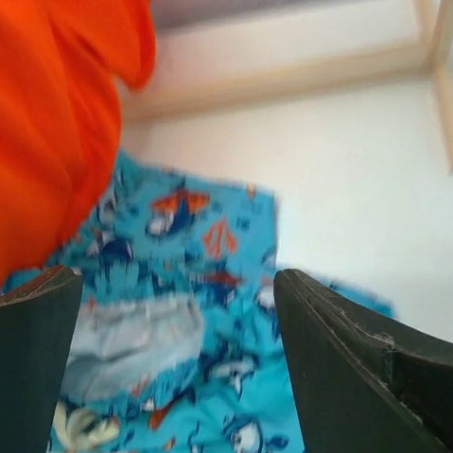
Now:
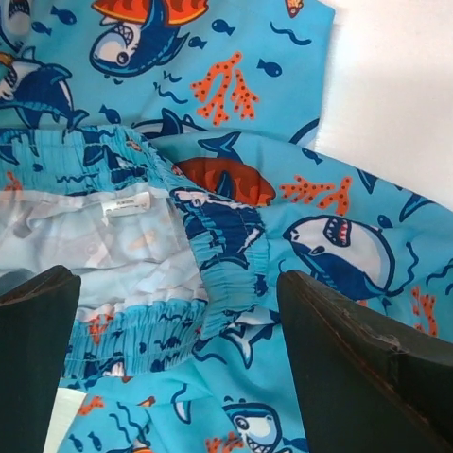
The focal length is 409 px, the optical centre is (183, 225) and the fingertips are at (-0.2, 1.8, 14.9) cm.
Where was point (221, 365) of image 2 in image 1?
[221, 399]
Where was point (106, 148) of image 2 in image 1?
[151, 272]
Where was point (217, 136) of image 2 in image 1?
[216, 262]
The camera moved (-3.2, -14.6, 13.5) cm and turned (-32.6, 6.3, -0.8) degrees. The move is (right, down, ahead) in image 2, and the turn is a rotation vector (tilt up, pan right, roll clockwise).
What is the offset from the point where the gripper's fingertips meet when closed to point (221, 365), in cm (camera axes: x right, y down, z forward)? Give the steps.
Match in image 1: (221, 399)
Lens distortion: small
Corrected for the turn = (221, 399) rotated by (32.6, -6.3, 0.8) degrees = (173, 156)
Shift in y = 156 - 365 = -209 px
Pixels from centre = 156 - 225 = -69 px
Depth = (focal length × move down - pixels from centre × move ahead) / shift = (409 × (-14.6) - (-69) × 13.5) / (-209) = (-5971.4 - (-931.5)) / (-209) = -5039.9 / (-209) = 24.1 cm
Right of the camera = (x - centre x) × depth / focal length = (221 - 183) × 24.1 / 409 = 2.2 cm
Down from the camera = (y - centre y) × depth / focal length = (365 - 225) × 24.1 / 409 = 8.2 cm
From the fingertips = (right, down, depth) - fingertips = (2.2, 8.2, 24.1) - (-0.2, 1.8, 14.9) = (2.4, 6.4, 9.2) cm
Between the fingers? no
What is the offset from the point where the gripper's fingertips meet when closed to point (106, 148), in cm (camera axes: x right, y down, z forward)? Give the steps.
Match in image 1: (151, 272)
Lens distortion: small
Corrected for the turn = (151, 272) rotated by (32.6, -6.3, 0.8) degrees = (99, 23)
Shift in y = 23 - 148 = -125 px
Pixels from centre = 23 - 225 = -202 px
Depth = (focal length × move down - pixels from centre × move ahead) / shift = (409 × (-14.6) - (-202) × 13.5) / (-125) = (-5971.4 - (-2727)) / (-125) = -3244.4 / (-125) = 26.0 cm
Right of the camera = (x - centre x) × depth / focal length = (106 - 183) × 26.0 / 409 = -4.9 cm
Down from the camera = (y - centre y) × depth / focal length = (148 - 225) × 26.0 / 409 = -4.9 cm
From the fingertips = (right, down, depth) - fingertips = (-4.9, -4.9, 26.0) - (-0.2, 1.8, 14.9) = (-4.7, -6.7, 11.1) cm
Between the fingers? no
